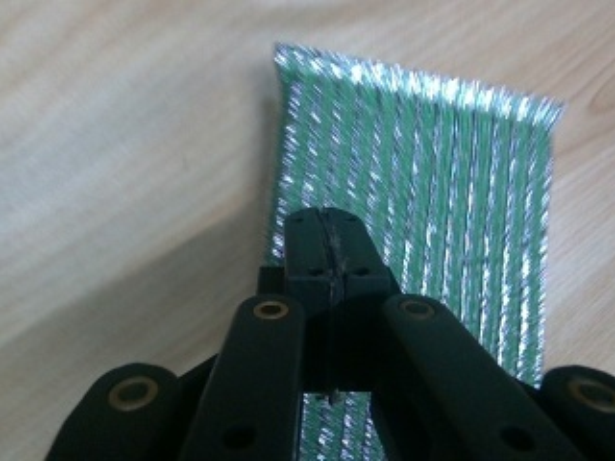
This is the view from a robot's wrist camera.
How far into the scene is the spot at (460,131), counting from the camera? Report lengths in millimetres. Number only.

143

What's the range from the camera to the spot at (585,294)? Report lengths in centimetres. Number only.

14.8

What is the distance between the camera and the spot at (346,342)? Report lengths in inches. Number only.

3.3

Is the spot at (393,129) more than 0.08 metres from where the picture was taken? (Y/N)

Y

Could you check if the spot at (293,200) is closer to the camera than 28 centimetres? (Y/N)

Y

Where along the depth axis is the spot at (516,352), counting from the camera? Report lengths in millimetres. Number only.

138

